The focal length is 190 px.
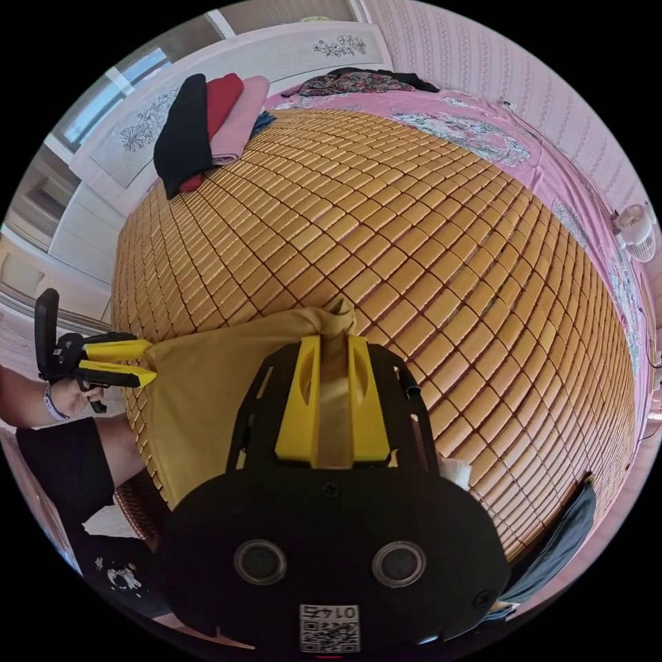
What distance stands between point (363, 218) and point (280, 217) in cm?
10.0

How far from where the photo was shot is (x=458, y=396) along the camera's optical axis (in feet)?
0.432

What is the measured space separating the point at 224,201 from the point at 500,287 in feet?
1.255

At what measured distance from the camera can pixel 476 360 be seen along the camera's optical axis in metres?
0.134

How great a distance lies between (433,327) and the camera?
0.147 meters

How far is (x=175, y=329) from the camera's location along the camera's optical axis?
0.196 m

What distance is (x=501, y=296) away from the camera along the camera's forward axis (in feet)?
0.451

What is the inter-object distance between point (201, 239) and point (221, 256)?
2.67 inches

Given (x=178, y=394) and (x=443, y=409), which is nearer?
(x=443, y=409)

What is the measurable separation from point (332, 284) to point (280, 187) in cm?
17.8

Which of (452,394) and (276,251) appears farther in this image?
(276,251)

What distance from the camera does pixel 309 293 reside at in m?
0.173

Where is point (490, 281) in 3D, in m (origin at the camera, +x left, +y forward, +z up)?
(-0.150, 0.142, 0.054)

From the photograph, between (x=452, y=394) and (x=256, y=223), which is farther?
(x=256, y=223)

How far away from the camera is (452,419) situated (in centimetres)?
12.9

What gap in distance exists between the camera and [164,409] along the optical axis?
17.6 centimetres

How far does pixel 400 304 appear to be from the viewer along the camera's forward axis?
15.6 cm

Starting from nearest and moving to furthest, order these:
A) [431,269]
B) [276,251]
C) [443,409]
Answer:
[443,409], [431,269], [276,251]

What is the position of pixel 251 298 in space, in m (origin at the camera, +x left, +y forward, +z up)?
(0.081, 0.183, 0.041)

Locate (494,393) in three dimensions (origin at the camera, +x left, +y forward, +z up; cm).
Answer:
(-13.7, 12.4, -4.6)

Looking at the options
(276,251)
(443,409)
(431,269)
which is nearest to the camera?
(443,409)

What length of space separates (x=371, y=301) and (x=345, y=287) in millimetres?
26

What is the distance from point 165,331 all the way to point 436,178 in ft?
1.335
